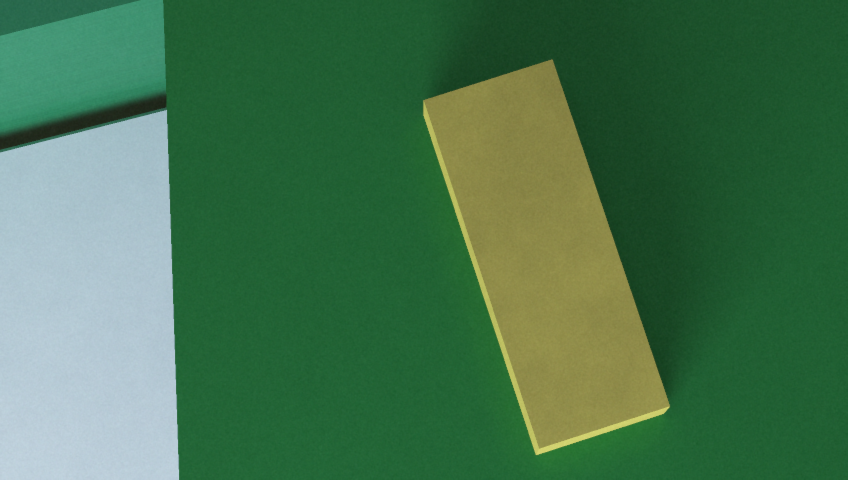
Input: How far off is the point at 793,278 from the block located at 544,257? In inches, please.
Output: 4.1 inches.
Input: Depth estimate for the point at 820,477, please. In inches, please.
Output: 46.0 inches.
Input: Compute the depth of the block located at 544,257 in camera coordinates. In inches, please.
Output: 45.4 inches.
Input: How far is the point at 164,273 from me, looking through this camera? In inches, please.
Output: 65.8 inches.
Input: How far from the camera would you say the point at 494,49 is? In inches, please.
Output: 47.0 inches.
